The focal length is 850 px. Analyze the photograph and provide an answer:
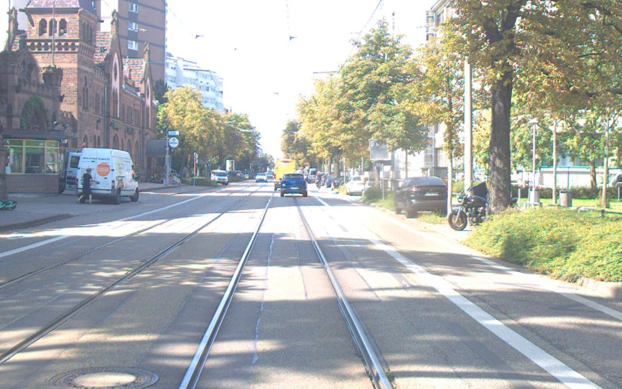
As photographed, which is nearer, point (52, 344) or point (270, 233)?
point (52, 344)

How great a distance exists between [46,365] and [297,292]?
4.75m

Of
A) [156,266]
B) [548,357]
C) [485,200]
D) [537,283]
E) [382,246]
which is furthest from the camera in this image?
[485,200]

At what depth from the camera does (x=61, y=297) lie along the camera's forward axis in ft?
33.1

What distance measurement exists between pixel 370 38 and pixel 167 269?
39009 mm

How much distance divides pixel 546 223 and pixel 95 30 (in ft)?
167

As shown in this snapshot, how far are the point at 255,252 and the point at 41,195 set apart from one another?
97.5ft

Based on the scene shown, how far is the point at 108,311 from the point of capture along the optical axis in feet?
29.9

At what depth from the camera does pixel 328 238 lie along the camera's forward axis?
64.6 feet

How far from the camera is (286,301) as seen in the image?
1010 centimetres

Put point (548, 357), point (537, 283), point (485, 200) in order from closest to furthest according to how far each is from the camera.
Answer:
point (548, 357) < point (537, 283) < point (485, 200)

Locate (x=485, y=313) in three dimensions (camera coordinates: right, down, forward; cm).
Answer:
(193, 125, 947)

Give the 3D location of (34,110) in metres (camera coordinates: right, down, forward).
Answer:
(-16.91, -4.88, 51.73)

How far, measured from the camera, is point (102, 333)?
7.89 m

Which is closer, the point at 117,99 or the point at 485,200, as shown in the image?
the point at 485,200

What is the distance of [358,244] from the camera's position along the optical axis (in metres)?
18.2

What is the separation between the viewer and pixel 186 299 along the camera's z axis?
10.1m

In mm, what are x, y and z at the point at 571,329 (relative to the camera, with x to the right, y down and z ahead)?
(2620, 1293, 8600)

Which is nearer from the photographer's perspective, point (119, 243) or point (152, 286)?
point (152, 286)

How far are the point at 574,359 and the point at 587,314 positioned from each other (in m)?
2.47

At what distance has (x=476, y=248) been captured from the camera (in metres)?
18.8

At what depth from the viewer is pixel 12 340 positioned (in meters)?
7.48

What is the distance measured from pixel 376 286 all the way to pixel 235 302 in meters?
2.27
